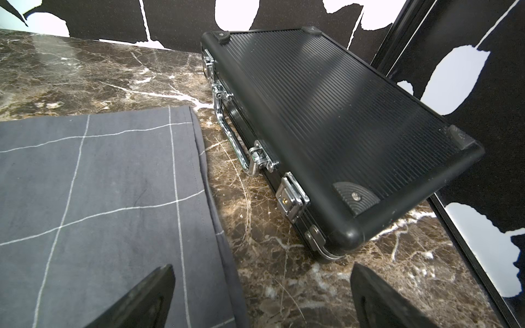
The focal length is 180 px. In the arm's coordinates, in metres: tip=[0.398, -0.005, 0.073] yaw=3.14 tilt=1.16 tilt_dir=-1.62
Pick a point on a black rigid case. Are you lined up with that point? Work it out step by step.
Black rigid case: at (347, 132)
Going straight down, the gripper lands at: (252, 290)
Error right in the image ~ 0.079 m
Error up in the image ~ 0.111 m
Image right, in the arm's axes = (cos(yaw), sin(yaw)) = (cos(3.14), sin(3.14)) = (-1.000, 0.002)
Image up, in the arm's axes = (-sin(yaw), cos(yaw)) = (-0.002, -1.000)
Move = error right * image right + error up * image up = 0.079 * (-1.000, 0.002) + 0.111 * (-0.002, -1.000) = (-0.079, -0.111) m
New position = tip + move = (0.398, -0.005) + (-0.079, -0.111) = (0.319, -0.116) m
Distance to move = sqrt((-0.079)**2 + (-0.111)**2) = 0.136 m
Lined up (within 0.02 m)? 0.136 >= 0.02, so no
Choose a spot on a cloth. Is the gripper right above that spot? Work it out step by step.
Cloth: at (108, 211)
Going straight down, the gripper lands at: (252, 290)
Error right in the image ~ -0.128 m
Error up in the image ~ 0.051 m
Image right, in the arm's axes = (cos(yaw), sin(yaw)) = (cos(3.14), sin(3.14)) = (-1.000, 0.002)
Image up, in the arm's axes = (-sin(yaw), cos(yaw)) = (-0.002, -1.000)
Move = error right * image right + error up * image up = -0.128 * (-1.000, 0.002) + 0.051 * (-0.002, -1.000) = (0.128, -0.051) m
New position = tip + move = (0.398, -0.005) + (0.128, -0.051) = (0.526, -0.056) m
Distance to move = sqrt(0.128**2 + (-0.051)**2) = 0.138 m
Lined up (within 0.02 m)? 0.138 >= 0.02, so no
